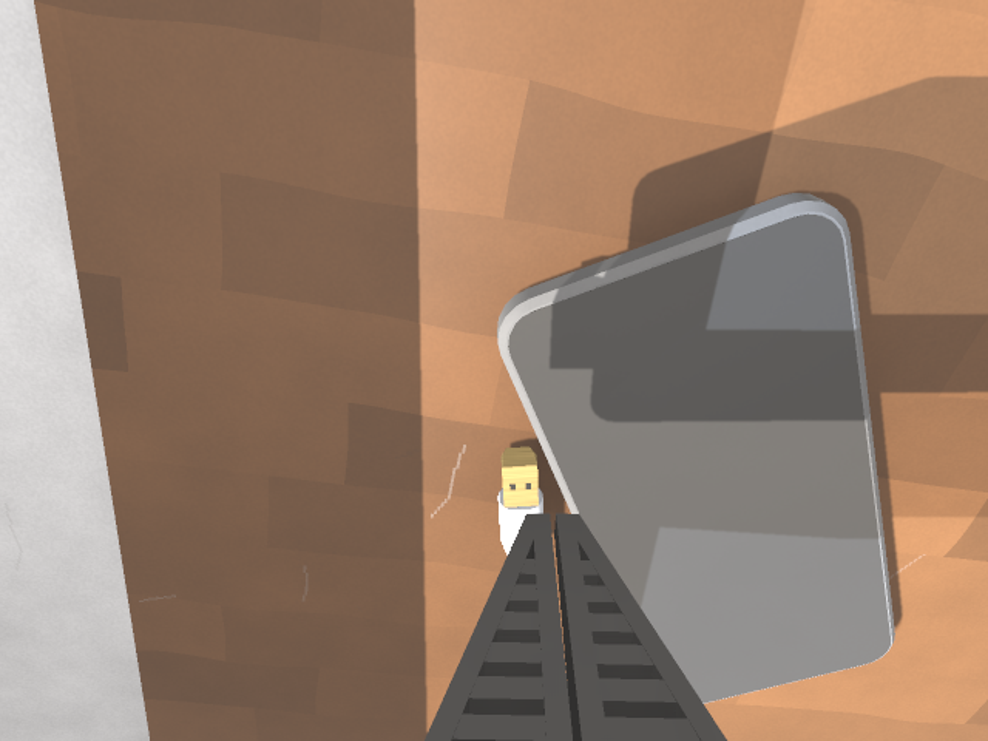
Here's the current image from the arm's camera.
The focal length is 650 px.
Distance from the claw tips to the phone is estimated at 5 cm.
Distance from the claw tips to the plug is estimated at 4 cm.
Distance from the claw tips to point (720, 578) is estimated at 8 cm.
Distance from the claw tips to point (760, 511) is estimated at 7 cm.
Distance from the claw tips to point (22, 88) is estimated at 12 cm.
